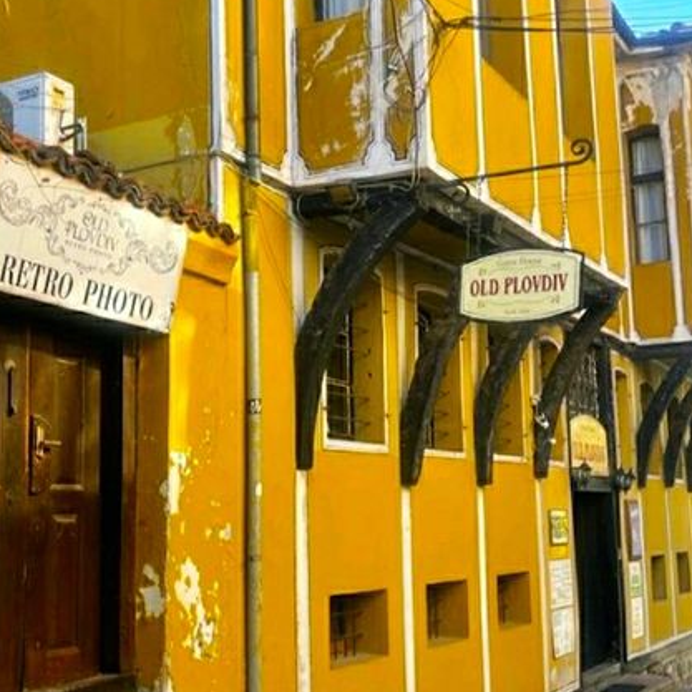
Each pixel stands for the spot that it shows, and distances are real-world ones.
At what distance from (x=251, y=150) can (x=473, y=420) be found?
3911 mm

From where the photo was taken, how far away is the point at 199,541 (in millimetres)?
6370

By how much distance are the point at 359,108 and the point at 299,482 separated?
8.58ft

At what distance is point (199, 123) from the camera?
23.1 feet

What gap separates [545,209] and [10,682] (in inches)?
242

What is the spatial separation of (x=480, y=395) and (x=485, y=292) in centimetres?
238

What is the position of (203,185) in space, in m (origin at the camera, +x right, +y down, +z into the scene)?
(-0.92, -1.04, 6.96)

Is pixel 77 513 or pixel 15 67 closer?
pixel 77 513

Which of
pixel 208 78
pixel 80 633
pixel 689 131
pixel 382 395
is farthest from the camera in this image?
pixel 689 131

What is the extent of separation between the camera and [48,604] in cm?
575

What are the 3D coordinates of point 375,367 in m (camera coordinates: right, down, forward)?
(0.24, 0.17, 8.53)

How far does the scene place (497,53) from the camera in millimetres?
9764

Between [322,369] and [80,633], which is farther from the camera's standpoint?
[322,369]

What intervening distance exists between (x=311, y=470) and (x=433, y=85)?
2.84m

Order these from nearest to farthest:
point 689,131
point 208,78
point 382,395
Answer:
1. point 208,78
2. point 382,395
3. point 689,131

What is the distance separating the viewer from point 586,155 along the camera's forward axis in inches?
375

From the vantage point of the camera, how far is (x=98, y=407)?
6.25 metres

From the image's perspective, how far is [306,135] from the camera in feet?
24.8

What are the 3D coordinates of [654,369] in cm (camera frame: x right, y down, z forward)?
(500, 38, 1702)

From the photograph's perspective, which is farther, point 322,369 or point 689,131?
point 689,131

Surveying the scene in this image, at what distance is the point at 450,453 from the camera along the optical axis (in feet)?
31.1

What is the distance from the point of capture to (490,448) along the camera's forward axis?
10006mm

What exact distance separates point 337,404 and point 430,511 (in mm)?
1345
